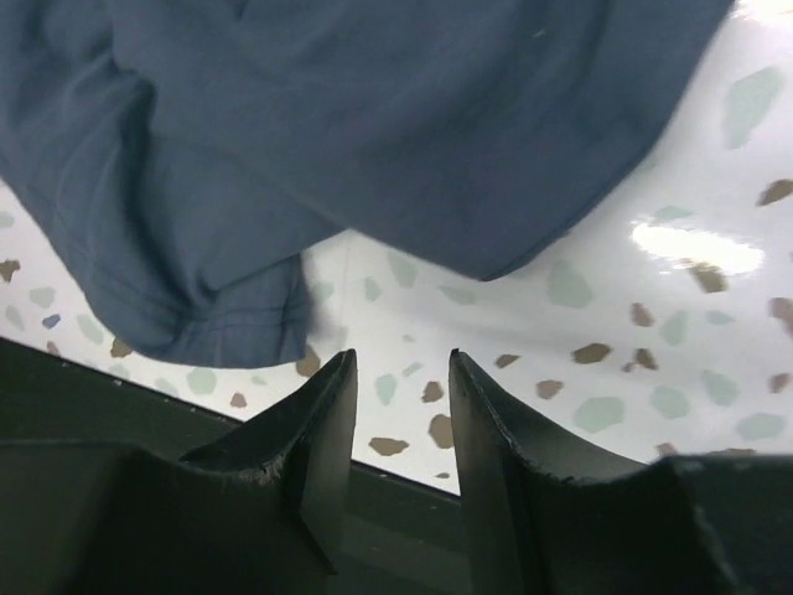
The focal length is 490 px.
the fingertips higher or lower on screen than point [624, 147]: lower
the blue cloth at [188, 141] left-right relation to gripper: left
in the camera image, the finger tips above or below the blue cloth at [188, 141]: below
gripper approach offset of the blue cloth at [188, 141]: 3.4 in
